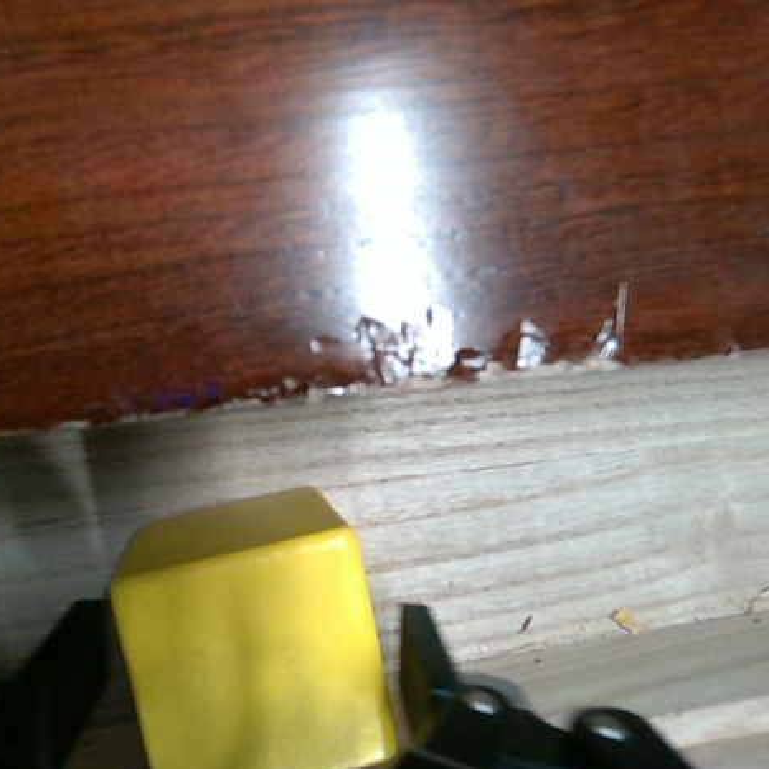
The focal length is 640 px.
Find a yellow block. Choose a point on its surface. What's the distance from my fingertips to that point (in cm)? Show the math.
Where the fingertips would meet: at (257, 631), depth ≈ 16.4 cm
Yellow block: at (241, 606), depth ≈ 12.5 cm
Ahead = object depth - fingertip depth = 12.5 - 16.4 = -3.9 cm
Right of the fingertips ≈ -0.1 cm
Down from the fingertips ≈ -1.9 cm
Distance = sqrt(ahead^2 + right^2 + down^2) = sqrt((-3.9)^2 + (-0.1)^2 + (-1.9)^2) = 4.3 cm
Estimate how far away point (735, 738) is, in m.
0.148
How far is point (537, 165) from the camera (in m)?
0.089
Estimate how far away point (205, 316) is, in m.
0.084
